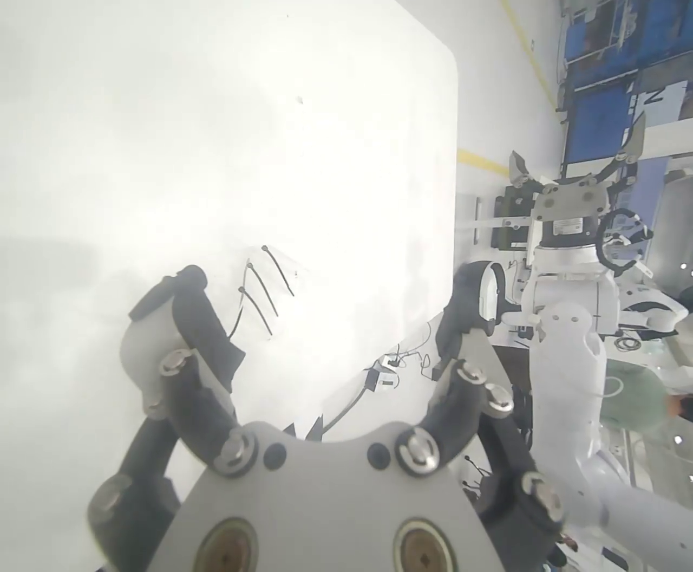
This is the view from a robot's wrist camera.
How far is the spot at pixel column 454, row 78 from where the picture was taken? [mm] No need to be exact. 545
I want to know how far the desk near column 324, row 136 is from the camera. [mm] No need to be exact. 323
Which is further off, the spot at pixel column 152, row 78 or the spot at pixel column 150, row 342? spot at pixel column 152, row 78
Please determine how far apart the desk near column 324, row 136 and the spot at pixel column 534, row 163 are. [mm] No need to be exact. 4422
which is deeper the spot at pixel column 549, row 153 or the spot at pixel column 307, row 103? spot at pixel column 549, row 153
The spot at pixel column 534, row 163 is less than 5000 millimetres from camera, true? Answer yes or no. yes
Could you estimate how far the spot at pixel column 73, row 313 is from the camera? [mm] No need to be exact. 186
